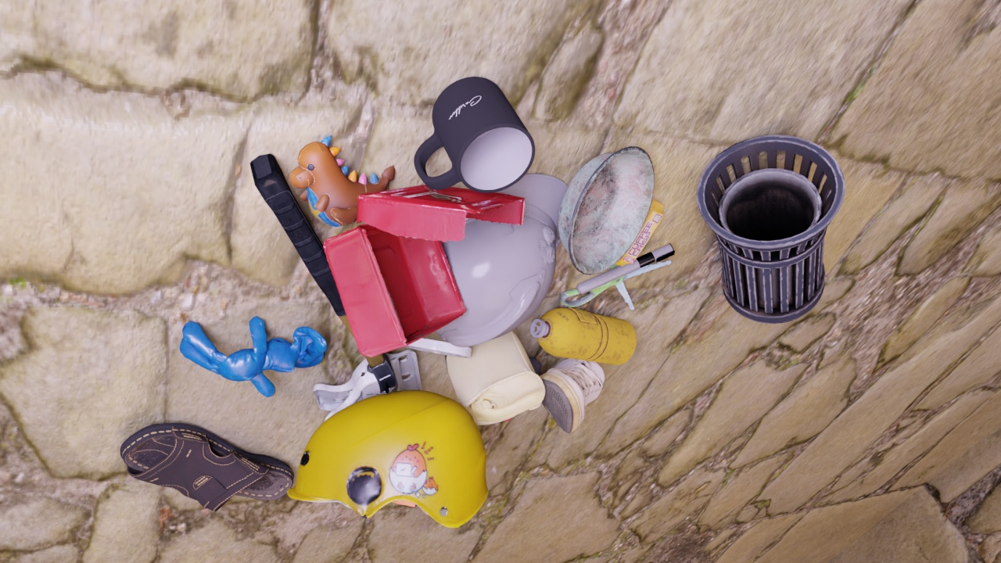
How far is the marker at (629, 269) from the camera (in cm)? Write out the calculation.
Opposite edges: (577, 290), (674, 248)
True size parallel to the image plane ≈ 14.2 cm
Size in pixels = √((674 - 577)² + (290 - 248)²) = 106 px
Focal length ≈ 720 px
Depth = focal length · true size / size in pixels = 720 · 14.2 / 106 = 96.5 cm
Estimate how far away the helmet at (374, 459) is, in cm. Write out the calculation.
Opposite edges: (287, 493), (487, 493)
True size parallel to the image plane ≈ 24.3 cm
Size in pixels = 487 - 287 = 200 px
Depth = focal length · true size / size in pixels = 720 · 24.3 / 200 = 87.5 cm
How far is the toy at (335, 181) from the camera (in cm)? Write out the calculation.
Opposite edges: (301, 148), (387, 188)
True size parallel to the image plane ≈ 9.4 cm
Size in pixels = √((387 - 301)² + (188 - 148)²) = 95 px
Depth = focal length · true size / size in pixels = 720 · 9.4 / 95 = 71.2 cm
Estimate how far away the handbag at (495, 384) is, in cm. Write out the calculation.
Opposite edges: (456, 396), (532, 366)
True size parallel to the image plane ≈ 11.0 cm
Size in pixels = √((532 - 456)² + (396 - 366)²) = 82 px
Depth = focal length · true size / size in pixels = 720 · 11.0 / 82 = 96.6 cm
